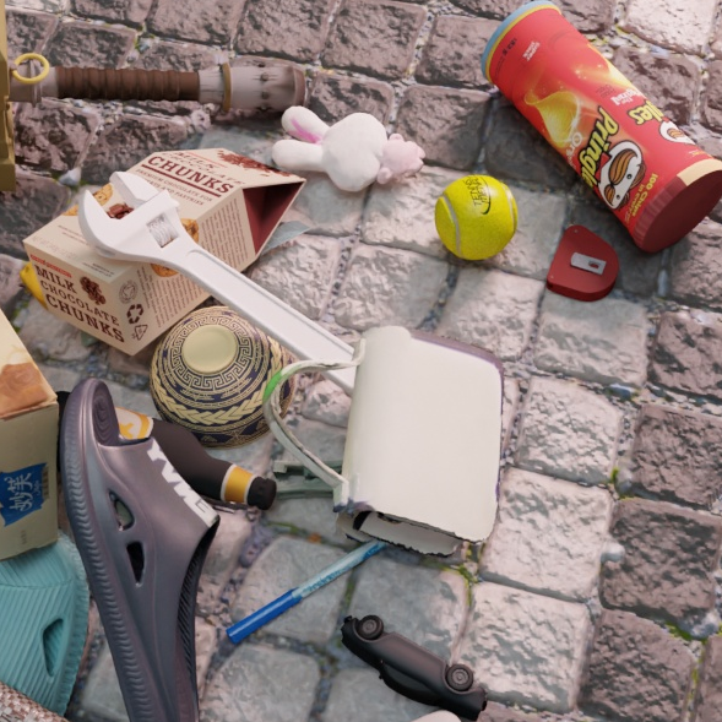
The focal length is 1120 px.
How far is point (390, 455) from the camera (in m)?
0.758
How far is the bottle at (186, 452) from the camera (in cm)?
82.9
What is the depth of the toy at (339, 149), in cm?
93.8
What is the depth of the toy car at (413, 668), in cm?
76.5
